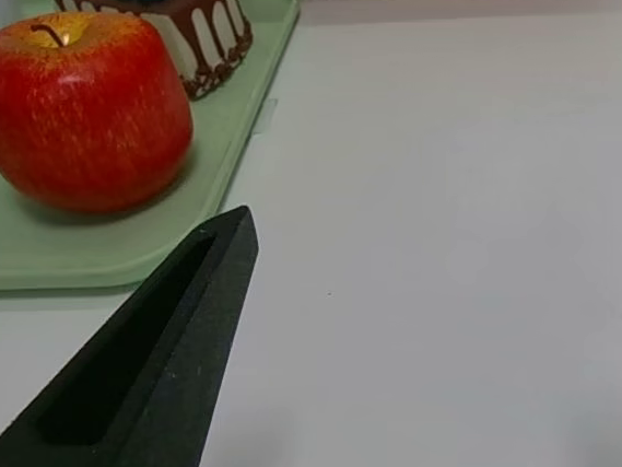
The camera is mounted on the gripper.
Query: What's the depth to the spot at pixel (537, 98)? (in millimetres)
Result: 336
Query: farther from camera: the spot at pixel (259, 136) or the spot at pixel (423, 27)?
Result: spot at pixel (423, 27)
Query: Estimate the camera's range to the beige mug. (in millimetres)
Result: Not visible.
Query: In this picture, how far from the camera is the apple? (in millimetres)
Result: 273
